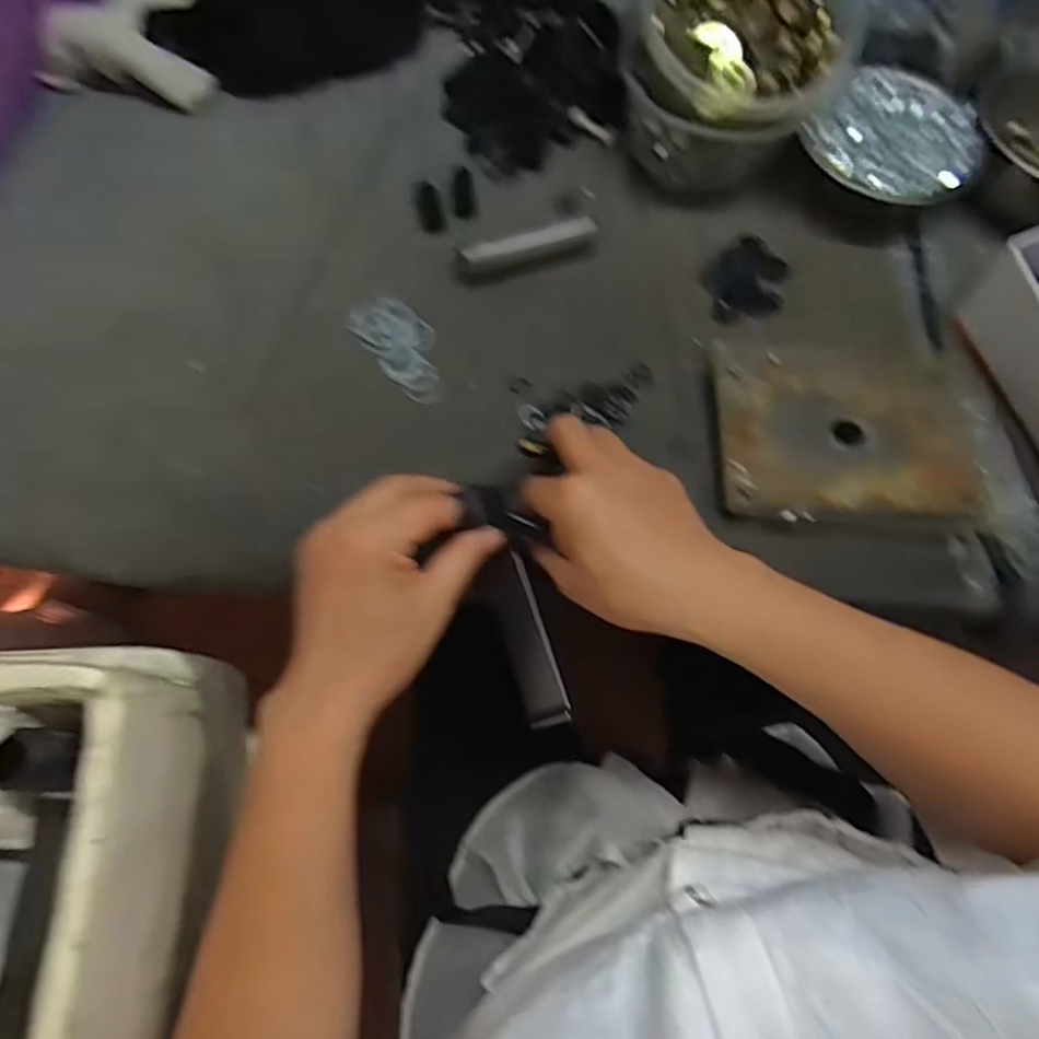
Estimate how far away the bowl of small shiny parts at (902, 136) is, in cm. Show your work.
Edge pixels: (798, 138), (984, 138)
Physical size ≈ 13.3 cm
Apparent size = 984 - 798 = 186 px
Focal length ≈ 650 px
Distance from the camera = focal length · physical size / apparent size = 650 · 13.3 / 186 = 46.5 cm
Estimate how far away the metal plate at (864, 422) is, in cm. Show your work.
Edge pixels: (715, 431), (974, 436)
Physical size ≈ 16.1 cm
Apparent size = √((974 - 715)² + (436 - 431)²) = 259 px
Distance from the camera = focal length · physical size / apparent size = 650 · 16.1 / 259 = 40.4 cm
